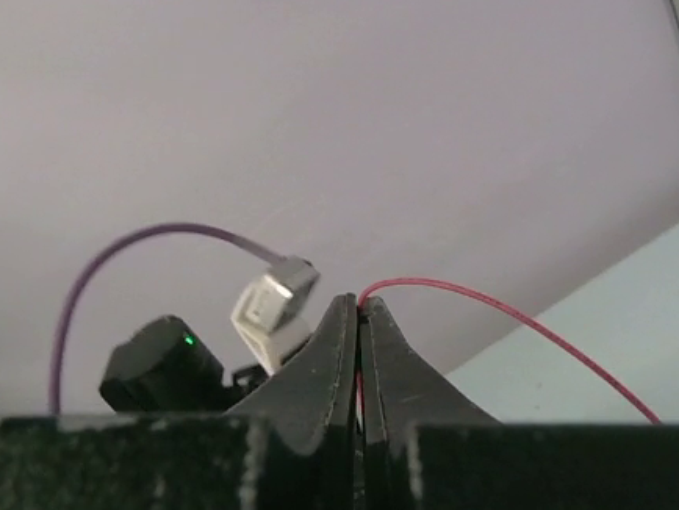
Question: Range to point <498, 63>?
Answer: It's about 70.6 cm away.

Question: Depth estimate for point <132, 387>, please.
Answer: Around 39.5 cm.

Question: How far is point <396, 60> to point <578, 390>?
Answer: Estimated: 44.3 cm.

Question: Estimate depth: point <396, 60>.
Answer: About 68.3 cm.

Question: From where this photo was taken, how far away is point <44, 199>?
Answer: The camera is 69.3 cm from point <44, 199>.

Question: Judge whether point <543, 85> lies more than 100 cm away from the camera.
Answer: No.

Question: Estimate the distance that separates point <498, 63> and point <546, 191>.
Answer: About 19.4 cm, straight-line.

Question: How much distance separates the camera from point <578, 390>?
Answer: Point <578, 390> sits about 72.4 cm away.

